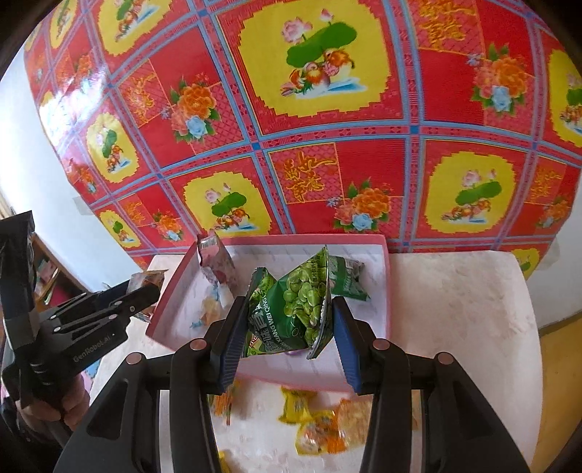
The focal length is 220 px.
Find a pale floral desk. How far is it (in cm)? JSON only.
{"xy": [454, 309], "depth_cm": 18.3}
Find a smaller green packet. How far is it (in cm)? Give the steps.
Position in the image: (347, 278)
Edge pixels: (348, 258), (349, 298)
Span in the image = sqrt((349 - 348)^2 + (298 - 258)^2) = 40 px
Physical span ≈ 4.1 cm
Depth = focal length * physical span / span in the image = 220 * 4.1 / 40 = 22.5 cm
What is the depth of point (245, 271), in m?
0.300
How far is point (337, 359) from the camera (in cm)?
19.2
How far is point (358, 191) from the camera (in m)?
0.217
